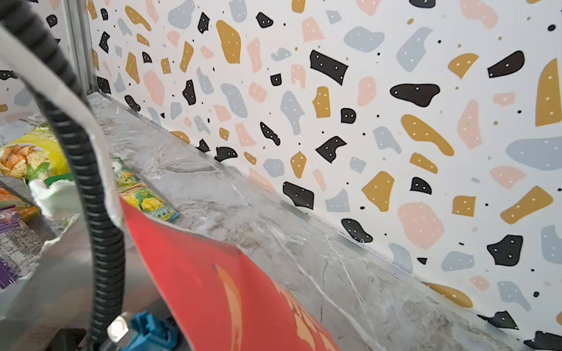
the surface at [241, 49] depth value (cm) = 54
the surface at [404, 275] depth (cm) = 51
estimated depth of the surface at [438, 271] (cm) = 52
the surface at [381, 48] depth (from camera) (cm) = 45
depth at the surface at [249, 130] (cm) = 59
